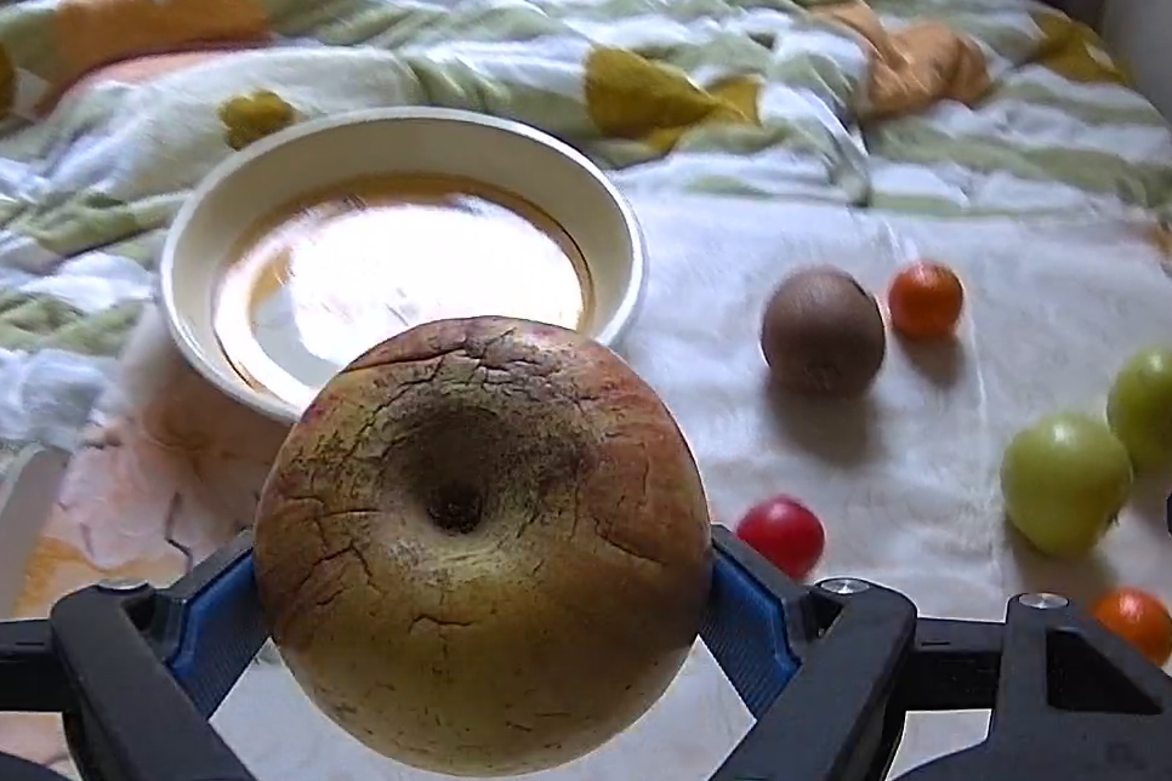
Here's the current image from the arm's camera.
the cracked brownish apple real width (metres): 0.060
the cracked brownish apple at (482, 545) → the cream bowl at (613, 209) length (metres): 0.285
